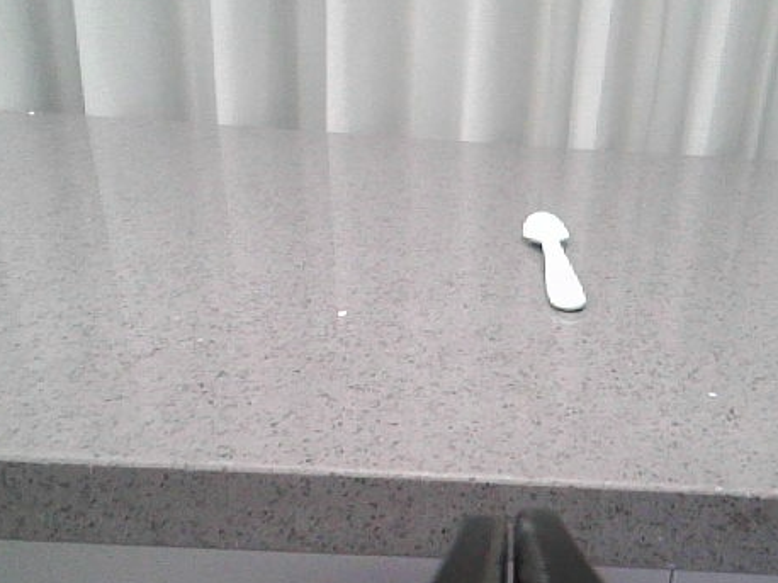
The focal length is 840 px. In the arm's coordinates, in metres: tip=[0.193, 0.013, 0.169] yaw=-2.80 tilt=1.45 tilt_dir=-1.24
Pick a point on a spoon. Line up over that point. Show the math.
Spoon: pixel (558, 255)
Spot straight below the gripper: below the picture
Offset right in the picture ≈ 0.054 m
Offset up in the picture ≈ 0.426 m
Picture right, in the arm's axes = (cos(yaw), sin(yaw)) = (cos(-2.80), sin(-2.80)) = (-0.942, -0.335)
Picture up, in the arm's axes = (-sin(yaw), cos(yaw)) = (0.335, -0.942)
Move = offset right * picture right + offset up * picture up = 0.054 * (-0.942, -0.335) + 0.426 * (0.335, -0.942) = (0.092, -0.419) m
Goal = tip + move = (0.193, 0.013) + (0.092, -0.419) = (0.285, -0.406) m
Distance to move = sqrt(0.092^2 + (-0.419)^2) = 0.429 m
Lined up before the move (within 0.02 m)? 0.429 >= 0.02, so no
